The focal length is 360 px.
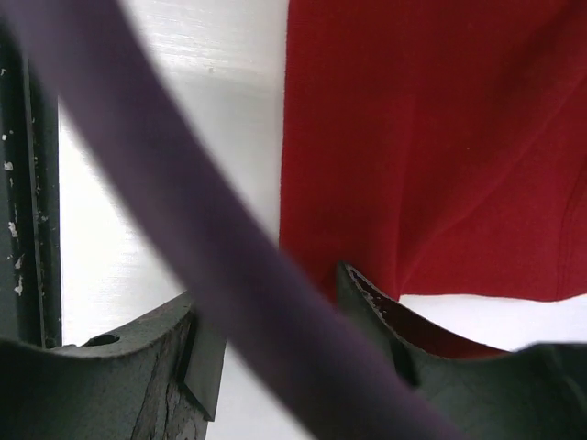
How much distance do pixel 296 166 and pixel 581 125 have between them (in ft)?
0.455

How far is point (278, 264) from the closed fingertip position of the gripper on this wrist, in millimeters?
4

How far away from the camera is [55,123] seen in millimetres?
126

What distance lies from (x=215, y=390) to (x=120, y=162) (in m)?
0.086

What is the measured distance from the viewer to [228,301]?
0.433ft

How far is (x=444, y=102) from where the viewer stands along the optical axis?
0.153 meters

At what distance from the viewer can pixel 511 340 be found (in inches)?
8.71

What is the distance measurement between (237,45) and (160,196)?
0.208 ft

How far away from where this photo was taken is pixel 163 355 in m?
0.066

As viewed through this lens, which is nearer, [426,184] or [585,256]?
[426,184]

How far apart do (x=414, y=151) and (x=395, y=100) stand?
0.083 ft

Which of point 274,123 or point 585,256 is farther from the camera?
point 585,256

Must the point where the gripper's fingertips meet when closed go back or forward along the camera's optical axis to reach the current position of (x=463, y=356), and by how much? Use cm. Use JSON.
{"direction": "back", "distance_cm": 8.7}

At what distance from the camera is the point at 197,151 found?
13.9cm

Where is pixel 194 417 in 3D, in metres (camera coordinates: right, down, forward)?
(-0.025, 0.048, 0.089)

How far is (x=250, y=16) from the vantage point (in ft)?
0.434

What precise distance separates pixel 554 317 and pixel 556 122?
0.431 feet

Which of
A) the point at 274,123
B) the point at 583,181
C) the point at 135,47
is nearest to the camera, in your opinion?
the point at 135,47

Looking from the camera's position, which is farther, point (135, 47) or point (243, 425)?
point (243, 425)

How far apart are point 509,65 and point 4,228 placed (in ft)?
0.686

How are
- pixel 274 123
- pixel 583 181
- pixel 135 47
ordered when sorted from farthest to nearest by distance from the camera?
pixel 583 181, pixel 274 123, pixel 135 47

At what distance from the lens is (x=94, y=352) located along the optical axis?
61mm

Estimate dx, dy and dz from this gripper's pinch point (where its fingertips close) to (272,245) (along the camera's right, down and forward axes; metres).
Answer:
(-0.005, -0.011, 0.007)

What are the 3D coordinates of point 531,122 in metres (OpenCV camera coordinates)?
(0.106, -0.045, 0.158)

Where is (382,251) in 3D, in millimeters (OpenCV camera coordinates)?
(41, 13, 163)

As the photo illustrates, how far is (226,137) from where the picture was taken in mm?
142

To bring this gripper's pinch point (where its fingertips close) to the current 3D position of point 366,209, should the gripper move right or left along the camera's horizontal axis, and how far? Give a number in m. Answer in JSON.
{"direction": "right", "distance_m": 0.035}
